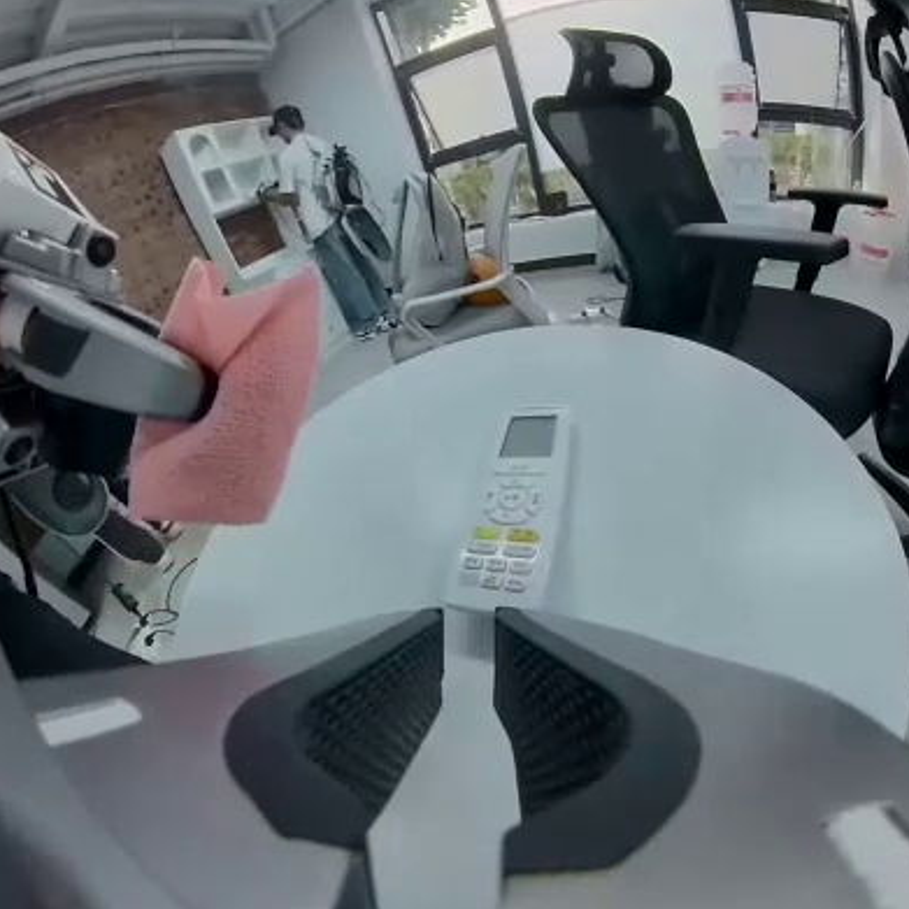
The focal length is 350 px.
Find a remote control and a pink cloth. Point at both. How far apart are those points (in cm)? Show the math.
Remote control: pixel (500, 568), depth ≈ 16.6 cm
Pink cloth: pixel (215, 468), depth ≈ 11.5 cm
Offset in the image plane ≈ 12.3 cm
Depth offset = 16.6 - 11.5 = 5.1 cm
Distance = √(offset in the image plane² + depth offset²) = √(12.3² + 5.1²) = 13.3 cm
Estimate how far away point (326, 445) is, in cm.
32.3
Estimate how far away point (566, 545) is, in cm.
18.6
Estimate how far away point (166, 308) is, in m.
1.84
